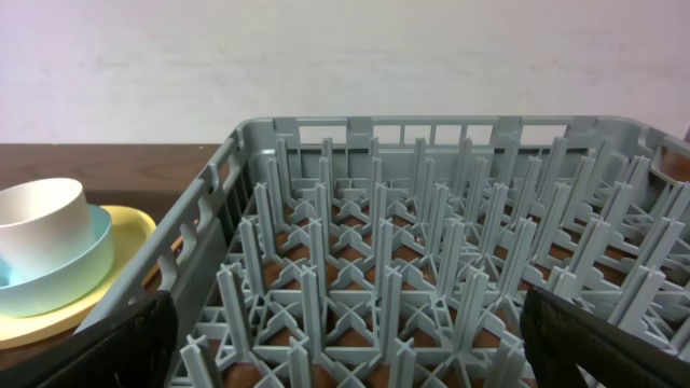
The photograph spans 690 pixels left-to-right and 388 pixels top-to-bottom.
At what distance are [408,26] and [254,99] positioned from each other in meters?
0.265

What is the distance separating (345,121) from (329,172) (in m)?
0.074

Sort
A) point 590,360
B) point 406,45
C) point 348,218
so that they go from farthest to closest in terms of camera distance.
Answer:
point 406,45 > point 348,218 > point 590,360

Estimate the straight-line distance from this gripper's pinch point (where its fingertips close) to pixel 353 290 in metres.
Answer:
0.213

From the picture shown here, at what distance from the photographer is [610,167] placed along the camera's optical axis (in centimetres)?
45.0

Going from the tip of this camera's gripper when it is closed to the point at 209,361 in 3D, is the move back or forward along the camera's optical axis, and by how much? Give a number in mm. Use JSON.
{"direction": "forward", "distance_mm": 89}

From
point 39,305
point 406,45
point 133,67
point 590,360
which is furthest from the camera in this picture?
point 133,67

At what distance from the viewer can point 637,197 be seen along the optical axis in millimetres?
400

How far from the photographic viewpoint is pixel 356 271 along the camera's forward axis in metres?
0.316

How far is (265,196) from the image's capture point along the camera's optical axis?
325 mm

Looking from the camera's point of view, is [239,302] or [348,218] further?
[348,218]

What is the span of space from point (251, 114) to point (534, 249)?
0.461 meters

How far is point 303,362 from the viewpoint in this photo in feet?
0.591

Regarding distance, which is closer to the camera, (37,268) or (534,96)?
(37,268)

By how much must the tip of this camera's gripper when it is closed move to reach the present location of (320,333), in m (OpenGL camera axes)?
(-0.015, -0.065, -0.152)

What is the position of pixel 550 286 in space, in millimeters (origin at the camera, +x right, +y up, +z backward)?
(138, -62, -229)

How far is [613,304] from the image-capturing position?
291 mm

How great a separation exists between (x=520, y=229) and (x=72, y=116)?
724mm

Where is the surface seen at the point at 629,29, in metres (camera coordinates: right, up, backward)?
(0.405, 0.230, -0.489)

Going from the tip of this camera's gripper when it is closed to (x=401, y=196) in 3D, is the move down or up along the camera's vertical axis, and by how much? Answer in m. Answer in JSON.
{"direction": "up", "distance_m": 0.029}

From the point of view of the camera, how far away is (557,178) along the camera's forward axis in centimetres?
44.5

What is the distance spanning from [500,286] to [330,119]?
26.8cm

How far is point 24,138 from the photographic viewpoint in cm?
64.3

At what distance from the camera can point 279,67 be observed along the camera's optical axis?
21.54 inches

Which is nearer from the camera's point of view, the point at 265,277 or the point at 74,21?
the point at 265,277

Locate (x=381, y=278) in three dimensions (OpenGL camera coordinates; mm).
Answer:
(33, -72, -292)
